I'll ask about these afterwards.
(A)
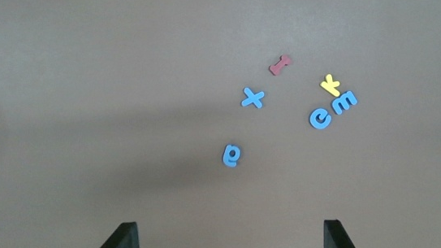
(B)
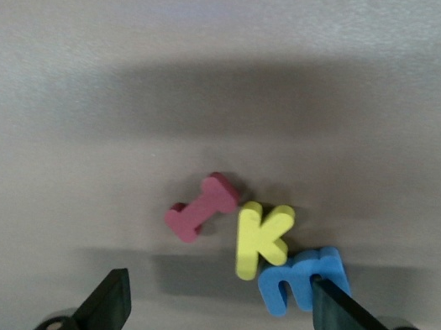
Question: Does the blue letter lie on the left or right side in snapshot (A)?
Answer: right

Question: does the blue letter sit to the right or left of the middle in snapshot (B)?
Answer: right

